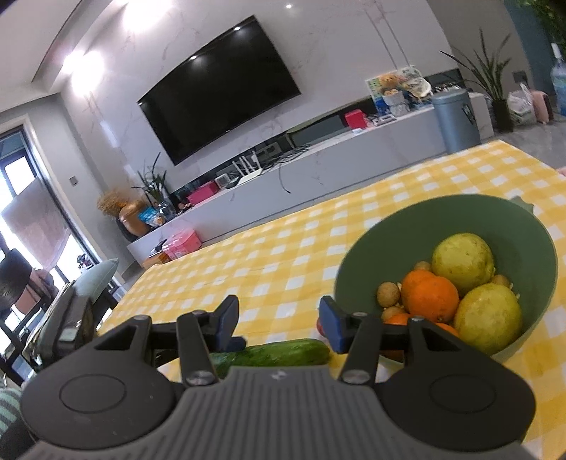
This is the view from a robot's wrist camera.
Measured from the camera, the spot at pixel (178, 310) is 51cm away.
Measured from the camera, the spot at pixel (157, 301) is 61cm away.
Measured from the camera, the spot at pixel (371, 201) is 51cm away.
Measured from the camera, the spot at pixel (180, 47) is 163cm away.
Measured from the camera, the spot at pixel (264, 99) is 170cm away.
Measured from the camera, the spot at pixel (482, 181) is 35cm away.
